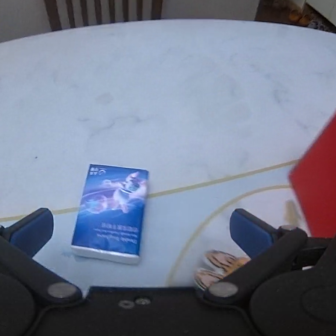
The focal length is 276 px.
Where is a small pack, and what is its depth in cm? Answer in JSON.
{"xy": [113, 209], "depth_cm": 19.9}
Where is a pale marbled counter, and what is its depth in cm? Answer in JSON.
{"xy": [131, 88], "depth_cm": 31.6}
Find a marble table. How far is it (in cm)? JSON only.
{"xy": [150, 88], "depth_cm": 31.7}
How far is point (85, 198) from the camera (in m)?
0.20
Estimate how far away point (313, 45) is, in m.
0.41
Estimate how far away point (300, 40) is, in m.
0.41
